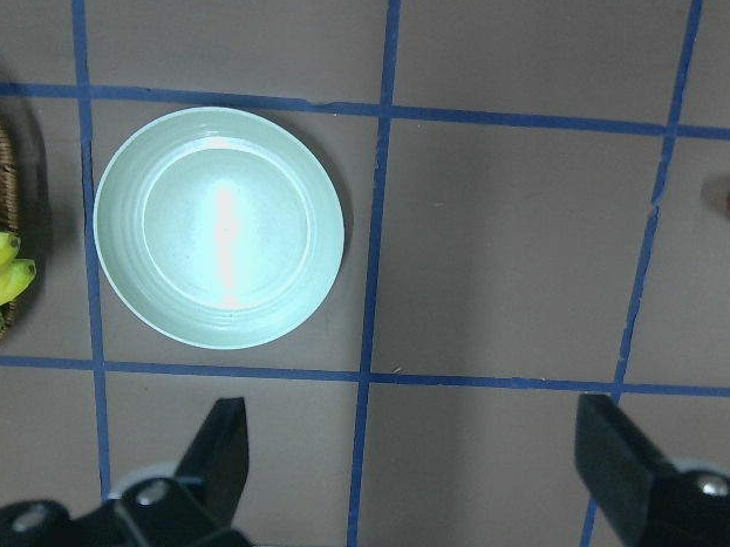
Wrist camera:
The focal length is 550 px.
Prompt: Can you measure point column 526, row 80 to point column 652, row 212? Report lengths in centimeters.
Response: About 16.1 centimeters

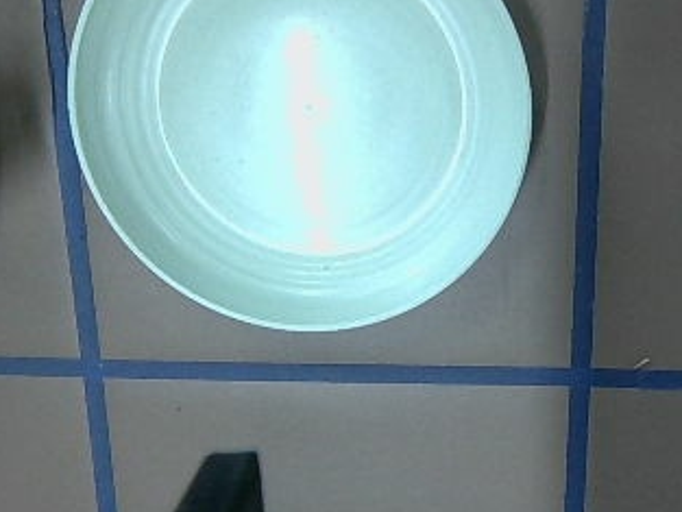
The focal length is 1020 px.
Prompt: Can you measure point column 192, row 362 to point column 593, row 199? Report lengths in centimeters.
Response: About 21.0 centimeters

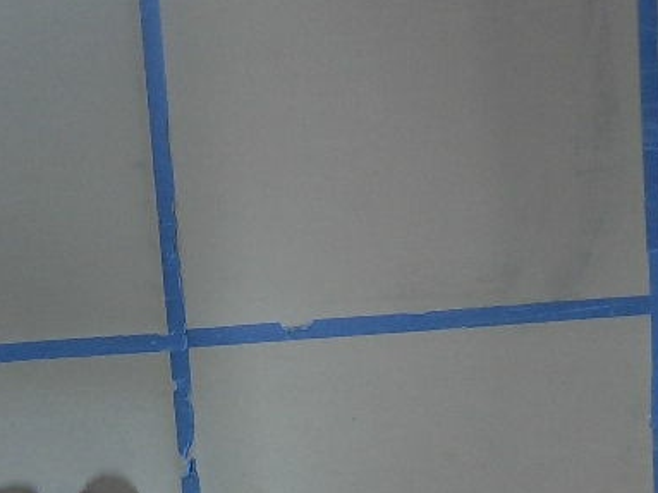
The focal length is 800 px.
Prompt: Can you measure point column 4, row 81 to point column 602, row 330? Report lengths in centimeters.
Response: About 32.9 centimeters

